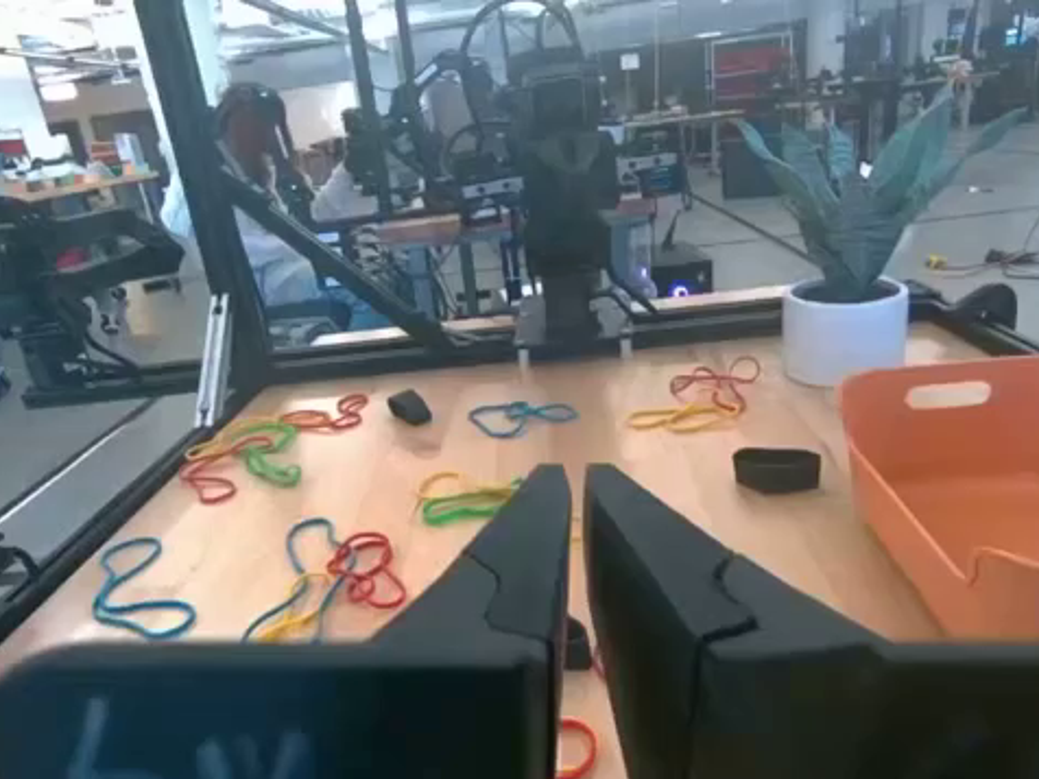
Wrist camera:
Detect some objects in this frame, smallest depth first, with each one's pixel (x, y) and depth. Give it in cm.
- red rubber band: [361, 585]; 41.9 cm
- blue rubber band: [108, 614]; 42.3 cm
- green rubber band: [439, 511]; 48.7 cm
- green potted plant: [843, 321]; 56.9 cm
- red rubber band: [210, 487]; 57.2 cm
- yellow rubber band: [686, 417]; 58.3 cm
- green rubber band: [256, 461]; 60.4 cm
- blue rubber band: [520, 413]; 63.2 cm
- red rubber band: [725, 387]; 63.4 cm
- yellow rubber band: [221, 441]; 65.8 cm
- red rubber band: [350, 406]; 70.4 cm

